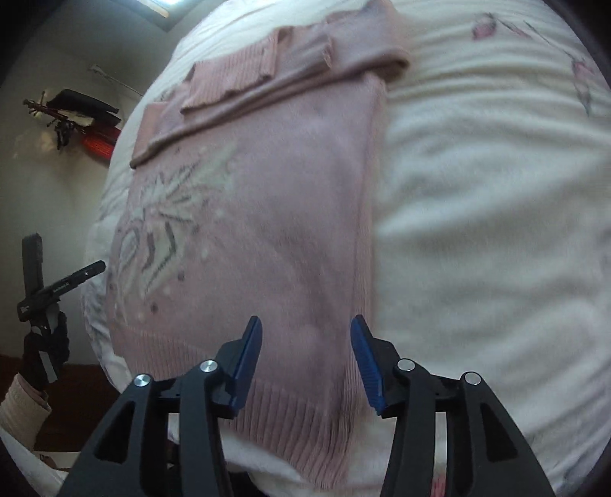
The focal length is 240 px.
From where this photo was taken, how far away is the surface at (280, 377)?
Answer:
17 cm
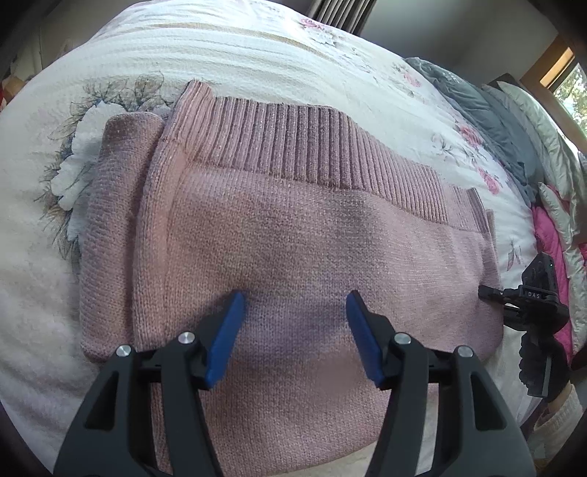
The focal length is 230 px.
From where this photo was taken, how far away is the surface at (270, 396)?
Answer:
10 cm
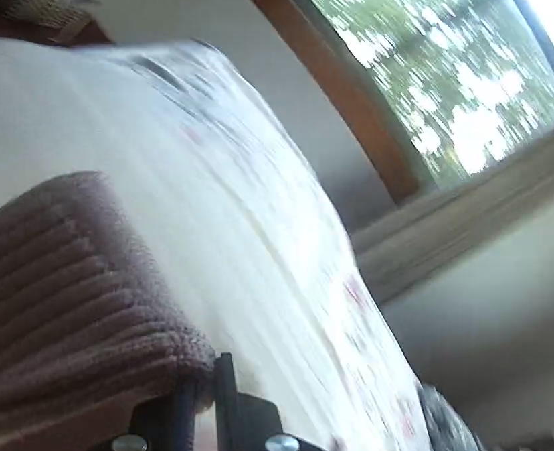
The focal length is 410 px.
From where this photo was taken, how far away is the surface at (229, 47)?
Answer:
170 cm
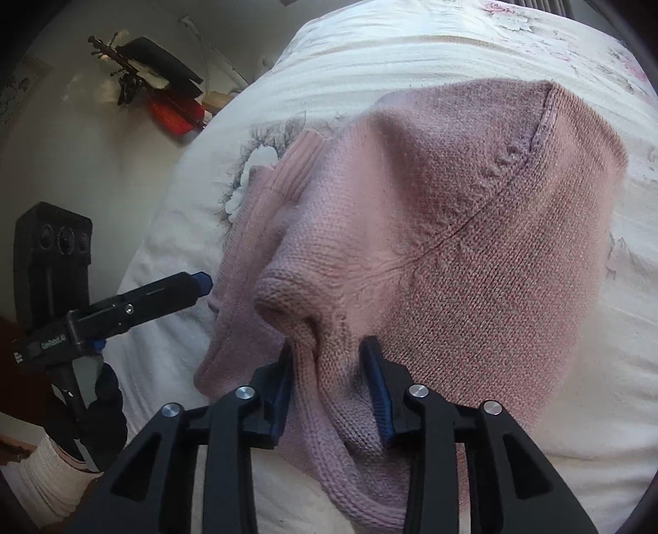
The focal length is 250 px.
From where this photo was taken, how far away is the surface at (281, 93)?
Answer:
34 cm
